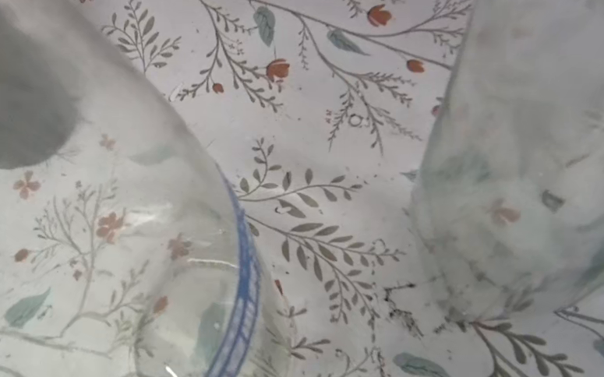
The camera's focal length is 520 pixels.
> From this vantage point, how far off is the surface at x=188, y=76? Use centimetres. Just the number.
27.0
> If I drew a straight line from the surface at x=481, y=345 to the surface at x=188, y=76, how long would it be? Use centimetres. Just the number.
17.4
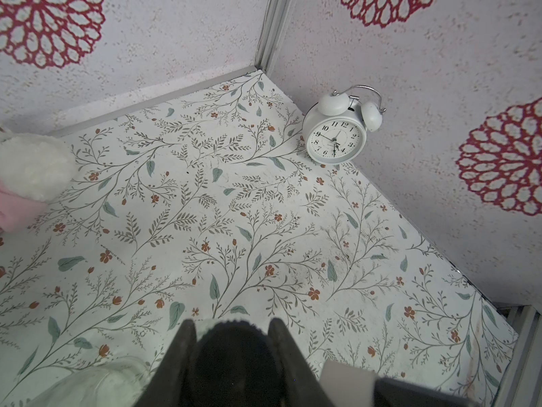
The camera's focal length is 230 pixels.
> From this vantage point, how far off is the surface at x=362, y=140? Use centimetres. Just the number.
42.9
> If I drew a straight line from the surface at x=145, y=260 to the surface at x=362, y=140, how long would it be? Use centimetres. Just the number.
40.3
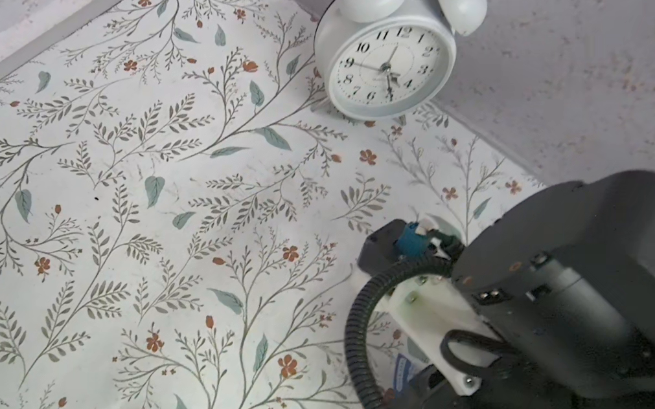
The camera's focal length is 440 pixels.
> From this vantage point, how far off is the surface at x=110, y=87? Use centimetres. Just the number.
40.0
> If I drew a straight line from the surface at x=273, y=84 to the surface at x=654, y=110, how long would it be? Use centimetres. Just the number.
32.7
